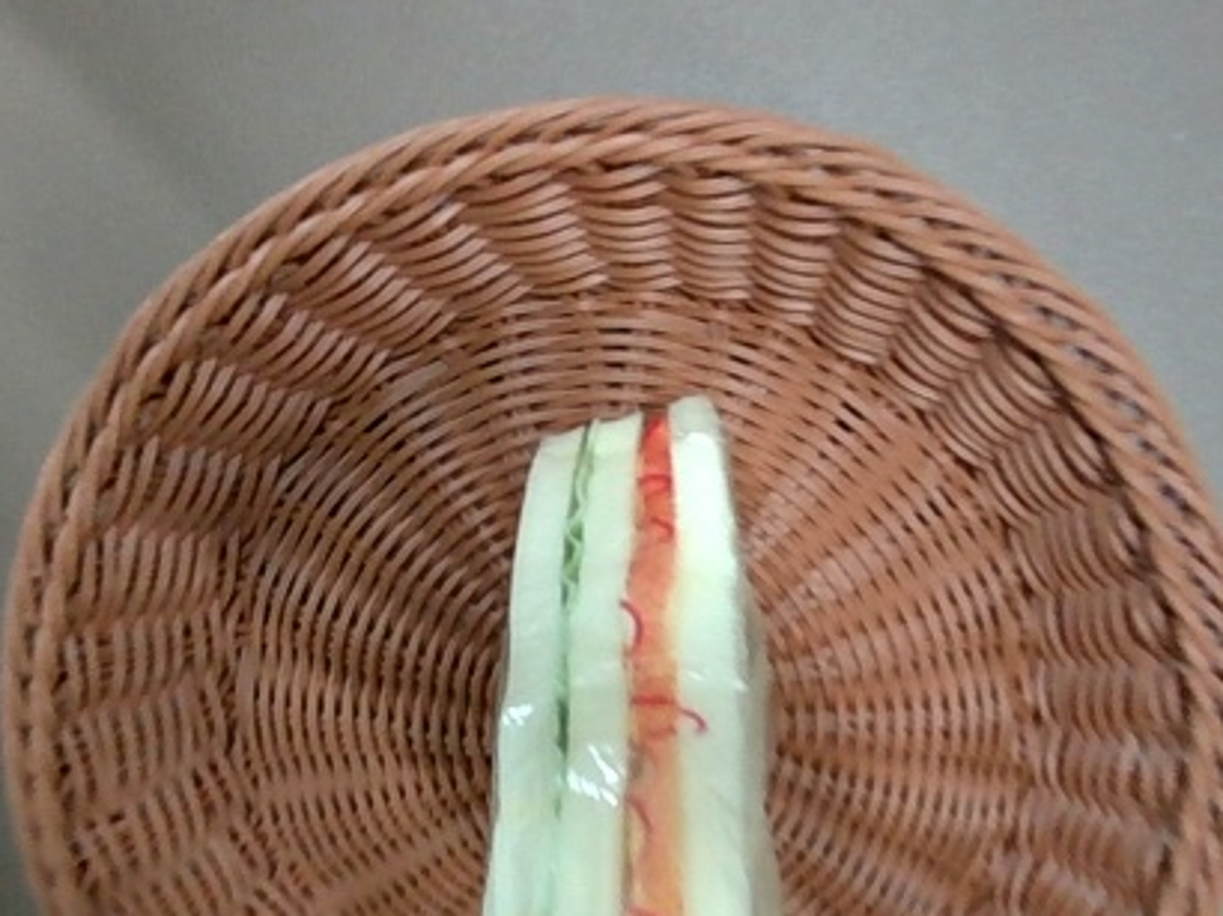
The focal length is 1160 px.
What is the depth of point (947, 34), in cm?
29.2
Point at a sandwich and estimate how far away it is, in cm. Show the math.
Pixel: (621, 777)
Opposite edges: (493, 768), (765, 768)
Size in the image = 765 − 493 = 272 px
Actual size ≈ 5.5 cm
Depth = focal length × actual size ÷ size in the image = 1160 × 5.5 ÷ 272 = 23.5 cm
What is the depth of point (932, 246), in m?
0.245
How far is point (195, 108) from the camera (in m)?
0.304
